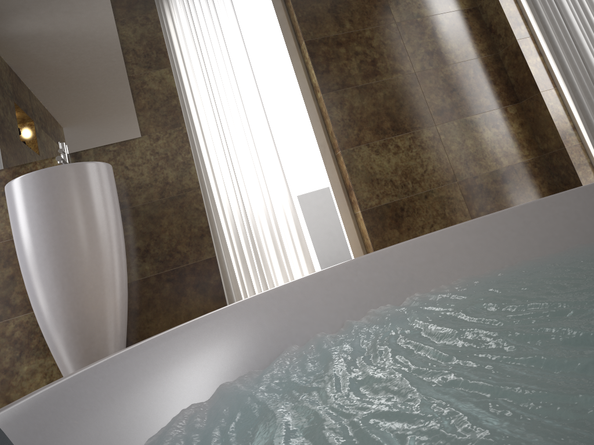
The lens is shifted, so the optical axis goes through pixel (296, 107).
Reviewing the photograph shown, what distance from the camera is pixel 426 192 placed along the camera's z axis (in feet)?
9.56

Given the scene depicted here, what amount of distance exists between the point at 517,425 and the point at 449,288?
0.82 metres

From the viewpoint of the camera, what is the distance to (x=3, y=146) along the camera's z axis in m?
2.54

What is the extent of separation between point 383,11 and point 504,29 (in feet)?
2.58

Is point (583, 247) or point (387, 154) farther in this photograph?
point (387, 154)

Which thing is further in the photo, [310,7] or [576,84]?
[310,7]

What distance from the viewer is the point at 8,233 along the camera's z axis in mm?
2424

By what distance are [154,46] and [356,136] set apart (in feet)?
4.19

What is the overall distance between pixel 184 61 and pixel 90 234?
3.63 feet

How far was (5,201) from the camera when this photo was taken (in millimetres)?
2465

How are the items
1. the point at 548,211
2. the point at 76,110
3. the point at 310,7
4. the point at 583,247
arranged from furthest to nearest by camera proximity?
the point at 310,7, the point at 76,110, the point at 548,211, the point at 583,247

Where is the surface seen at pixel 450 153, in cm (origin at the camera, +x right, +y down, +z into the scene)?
(93, 28, 302)

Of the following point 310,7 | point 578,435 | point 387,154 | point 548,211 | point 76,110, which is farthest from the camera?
point 310,7

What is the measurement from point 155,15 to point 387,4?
147 centimetres

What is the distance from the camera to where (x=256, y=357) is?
40.7 inches

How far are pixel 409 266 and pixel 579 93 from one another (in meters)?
1.92

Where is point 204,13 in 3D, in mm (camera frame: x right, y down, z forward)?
(-553, -560, 2994)

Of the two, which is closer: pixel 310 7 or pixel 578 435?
pixel 578 435

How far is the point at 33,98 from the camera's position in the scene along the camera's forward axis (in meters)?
2.64

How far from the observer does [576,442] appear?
1.31ft

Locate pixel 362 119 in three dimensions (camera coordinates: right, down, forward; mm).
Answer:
(391, 73, 2980)

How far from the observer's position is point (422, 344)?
803mm

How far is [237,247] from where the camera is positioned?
2.56 meters
